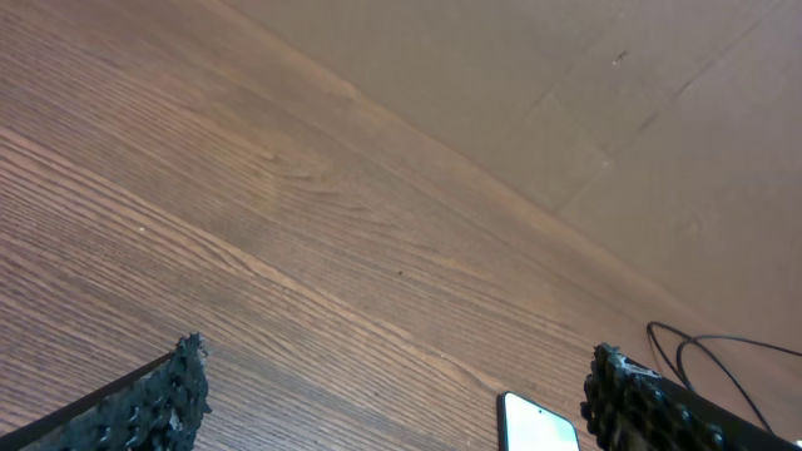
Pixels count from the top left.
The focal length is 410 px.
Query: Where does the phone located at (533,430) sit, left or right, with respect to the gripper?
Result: right
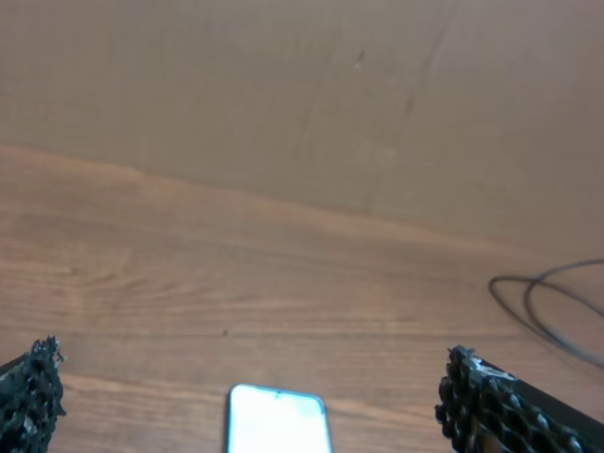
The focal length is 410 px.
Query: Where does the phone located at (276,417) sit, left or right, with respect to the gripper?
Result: right
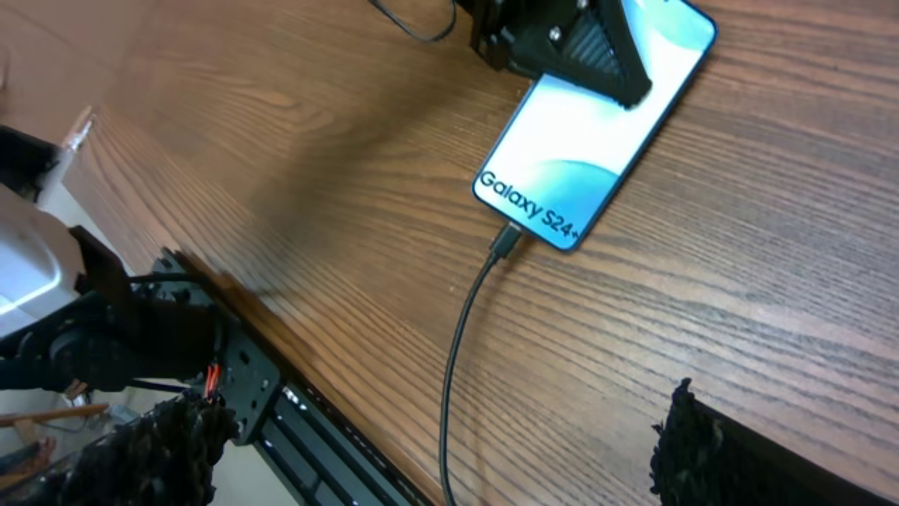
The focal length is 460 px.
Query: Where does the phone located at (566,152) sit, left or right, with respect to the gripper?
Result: right
